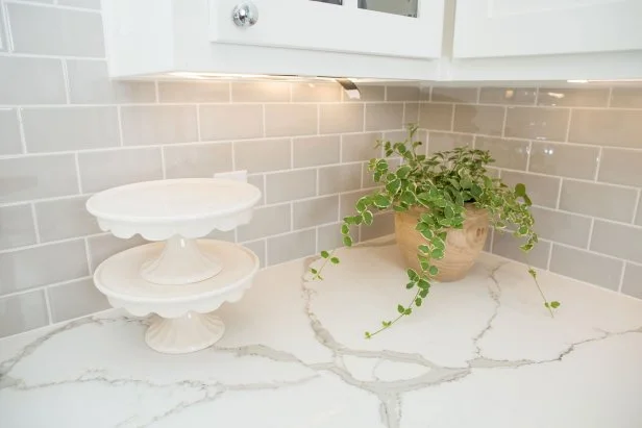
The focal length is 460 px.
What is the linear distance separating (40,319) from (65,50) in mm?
471

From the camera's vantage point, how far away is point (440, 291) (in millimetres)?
1011

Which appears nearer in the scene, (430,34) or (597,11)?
(597,11)

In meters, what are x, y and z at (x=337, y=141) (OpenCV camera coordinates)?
(0.04, -0.18, 1.17)

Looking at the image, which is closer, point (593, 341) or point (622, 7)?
point (622, 7)

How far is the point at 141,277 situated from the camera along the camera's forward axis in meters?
0.75

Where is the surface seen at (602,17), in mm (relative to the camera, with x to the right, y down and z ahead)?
(415, -290, 684)

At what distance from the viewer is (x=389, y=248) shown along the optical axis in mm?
1266

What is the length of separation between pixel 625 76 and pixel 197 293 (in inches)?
28.5

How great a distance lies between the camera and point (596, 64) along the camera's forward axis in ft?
2.37

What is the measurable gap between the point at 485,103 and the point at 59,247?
3.33 feet

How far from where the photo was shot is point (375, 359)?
751 millimetres

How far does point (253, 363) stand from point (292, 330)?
0.12 metres

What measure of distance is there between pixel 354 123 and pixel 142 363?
760mm

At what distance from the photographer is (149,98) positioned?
2.86 ft

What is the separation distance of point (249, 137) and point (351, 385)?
0.57m

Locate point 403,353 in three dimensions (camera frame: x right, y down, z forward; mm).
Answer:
(138, 232, 771)

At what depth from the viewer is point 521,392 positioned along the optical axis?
2.23 feet

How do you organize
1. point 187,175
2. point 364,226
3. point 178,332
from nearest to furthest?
point 178,332 → point 187,175 → point 364,226

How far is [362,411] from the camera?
2.07 feet

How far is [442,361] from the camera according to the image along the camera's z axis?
75 cm

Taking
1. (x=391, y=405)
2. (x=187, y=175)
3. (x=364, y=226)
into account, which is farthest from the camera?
(x=364, y=226)

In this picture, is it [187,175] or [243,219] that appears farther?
[187,175]
